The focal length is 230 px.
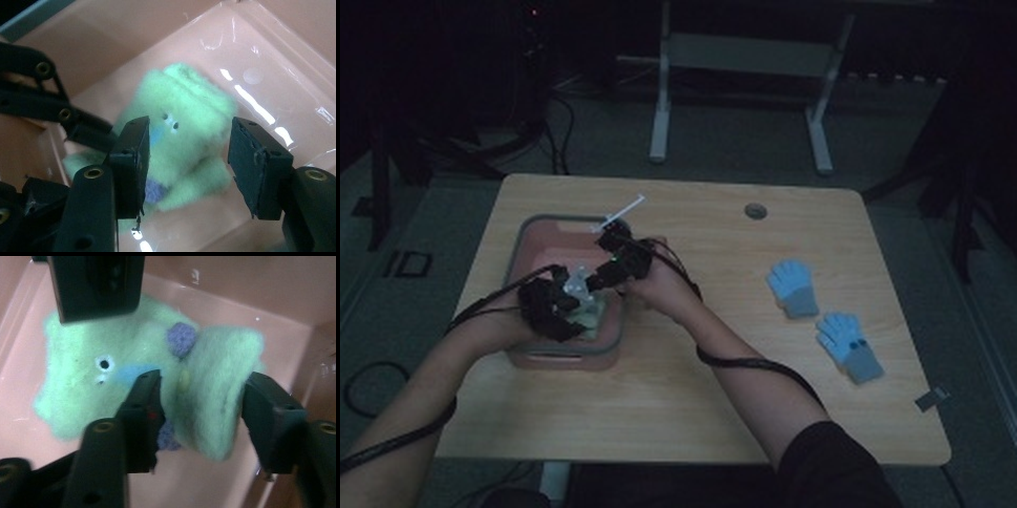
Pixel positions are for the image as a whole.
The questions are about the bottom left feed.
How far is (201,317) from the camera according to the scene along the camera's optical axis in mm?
153

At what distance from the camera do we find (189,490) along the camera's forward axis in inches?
5.58

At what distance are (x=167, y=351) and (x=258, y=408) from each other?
0.046m

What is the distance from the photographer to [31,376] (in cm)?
18.3

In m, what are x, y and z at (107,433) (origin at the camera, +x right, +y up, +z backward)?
(-0.017, -0.015, -0.065)

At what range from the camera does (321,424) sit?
2.52 inches

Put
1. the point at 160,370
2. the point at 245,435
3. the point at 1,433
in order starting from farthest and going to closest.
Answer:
the point at 1,433
the point at 245,435
the point at 160,370

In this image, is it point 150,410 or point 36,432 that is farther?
point 36,432

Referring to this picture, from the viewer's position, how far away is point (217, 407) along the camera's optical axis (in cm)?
8.4

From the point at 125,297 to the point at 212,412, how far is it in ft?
0.162

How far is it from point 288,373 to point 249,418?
0.228ft

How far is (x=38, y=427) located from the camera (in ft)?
0.579

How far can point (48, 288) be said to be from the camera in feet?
0.620

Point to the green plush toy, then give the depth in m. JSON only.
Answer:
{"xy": [169, 398], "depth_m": 0.098}

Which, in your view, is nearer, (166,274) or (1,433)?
(166,274)

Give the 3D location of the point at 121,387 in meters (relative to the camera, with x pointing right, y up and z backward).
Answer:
(-0.021, -0.003, -0.105)

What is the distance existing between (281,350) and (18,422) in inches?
7.78

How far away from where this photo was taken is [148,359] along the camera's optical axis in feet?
0.336
